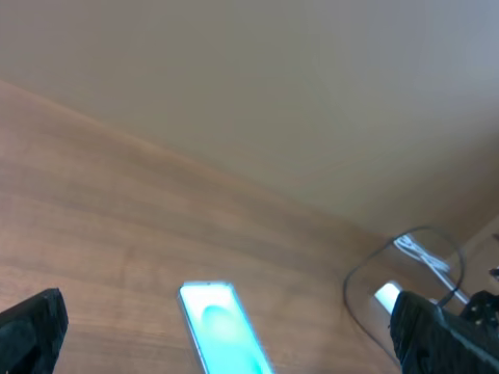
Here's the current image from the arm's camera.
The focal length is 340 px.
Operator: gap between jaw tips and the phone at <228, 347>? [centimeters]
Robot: Around 25.4 centimeters.
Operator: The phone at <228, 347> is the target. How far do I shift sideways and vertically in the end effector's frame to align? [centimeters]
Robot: 0.5 centimeters left, then 20.5 centimeters down.
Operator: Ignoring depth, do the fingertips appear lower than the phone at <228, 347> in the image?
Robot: No.
